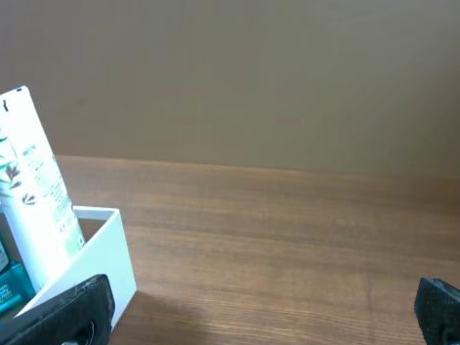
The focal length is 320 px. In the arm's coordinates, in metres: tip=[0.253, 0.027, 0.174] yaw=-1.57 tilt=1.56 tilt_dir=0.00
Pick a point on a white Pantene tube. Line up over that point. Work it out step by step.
White Pantene tube: pixel (20, 159)
Going straight down, the gripper lands: below the picture
Offset right in the picture ≈ -0.178 m
Offset up in the picture ≈ 0.131 m
Picture right, in the arm's axes = (cos(yaw), sin(yaw)) = (cos(-1.57), sin(-1.57)) = (0.001, -1.000)
Picture up, in the arm's axes = (-sin(yaw), cos(yaw)) = (1.000, 0.001)
Move = offset right × picture right + offset up × picture up = -0.178 × (0.001, -1.000) + 0.131 × (1.000, 0.001) = (0.131, 0.178) m
Goal = tip + move = (0.253, 0.027) + (0.131, 0.178) = (0.384, 0.205) m
Distance to move = √(0.131² + 0.178²) = 0.221 m
Already lined up (within 0.02 m)? 0.221 ≥ 0.02, so no
